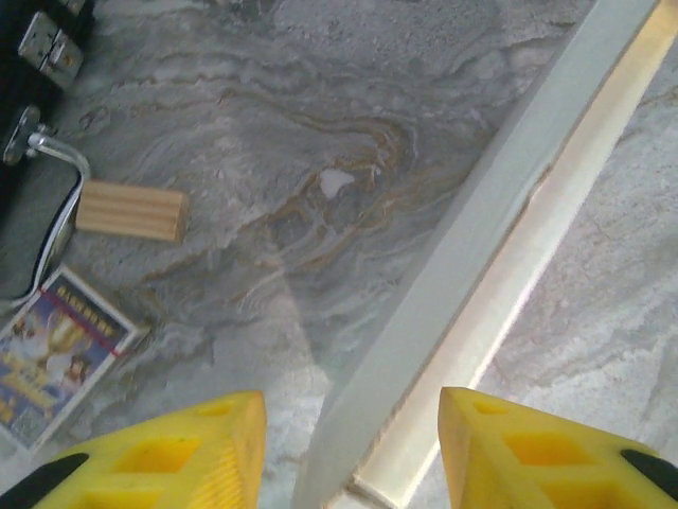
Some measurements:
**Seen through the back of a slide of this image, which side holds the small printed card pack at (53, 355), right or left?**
right

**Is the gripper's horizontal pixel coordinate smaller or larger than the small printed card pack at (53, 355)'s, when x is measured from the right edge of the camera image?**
smaller

